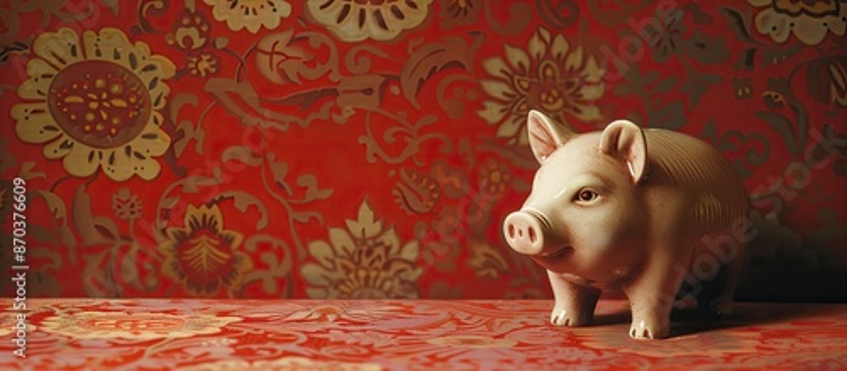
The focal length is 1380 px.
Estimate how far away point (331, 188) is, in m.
0.94
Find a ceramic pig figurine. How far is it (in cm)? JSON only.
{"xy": [631, 221], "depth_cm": 77.5}
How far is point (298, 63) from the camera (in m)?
0.93
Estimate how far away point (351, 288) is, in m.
0.94
